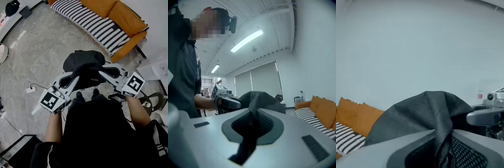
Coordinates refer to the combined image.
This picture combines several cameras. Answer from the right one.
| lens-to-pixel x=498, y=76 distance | 1.10 metres |
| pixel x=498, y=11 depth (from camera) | 1.11 metres |
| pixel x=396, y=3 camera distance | 1.48 metres |
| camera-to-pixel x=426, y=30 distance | 1.34 metres |
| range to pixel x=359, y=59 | 1.53 metres |
